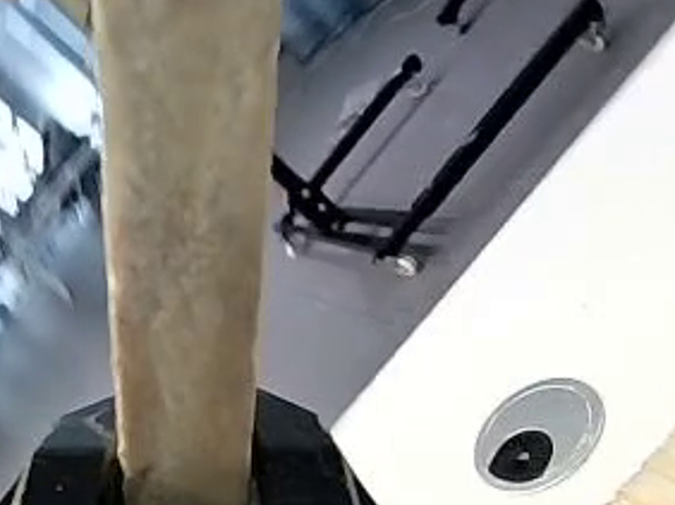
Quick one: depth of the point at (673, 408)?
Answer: 30.9 centimeters.
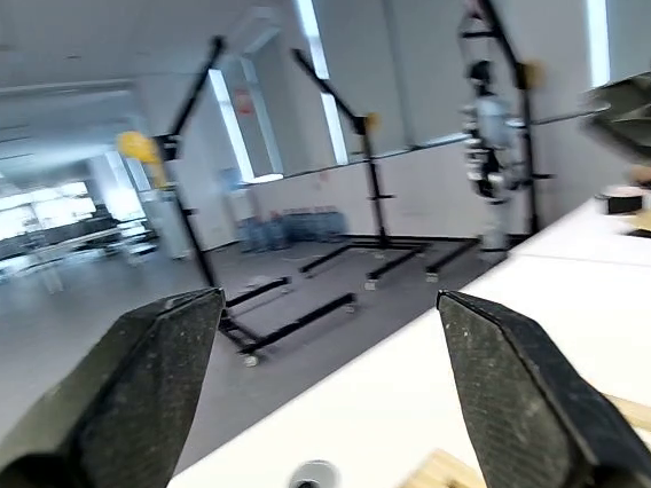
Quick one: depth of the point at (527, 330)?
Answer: 6.5 centimeters.
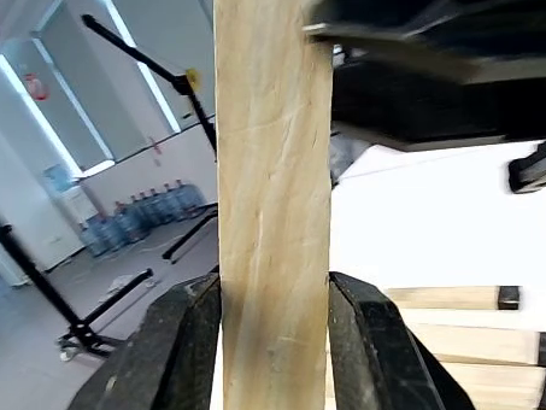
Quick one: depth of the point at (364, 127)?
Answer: 10.7 centimeters.
